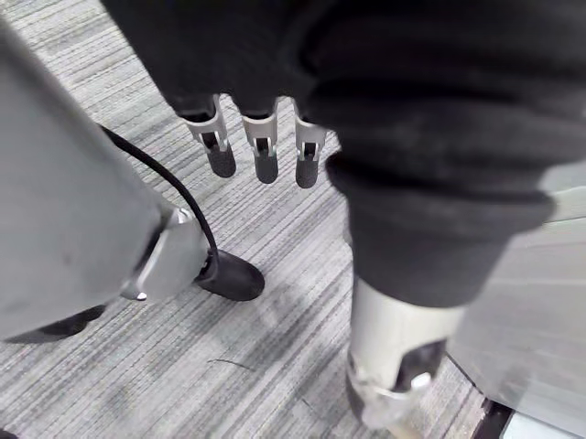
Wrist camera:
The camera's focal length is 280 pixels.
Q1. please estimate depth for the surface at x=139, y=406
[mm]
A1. about 411 mm

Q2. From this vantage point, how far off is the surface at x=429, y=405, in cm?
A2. about 56.4 cm

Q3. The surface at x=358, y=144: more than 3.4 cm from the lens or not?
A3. yep

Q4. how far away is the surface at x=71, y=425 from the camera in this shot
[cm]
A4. about 38.4 cm

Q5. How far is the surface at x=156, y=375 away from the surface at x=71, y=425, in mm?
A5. about 122 mm

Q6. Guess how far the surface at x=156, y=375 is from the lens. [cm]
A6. about 42.2 cm

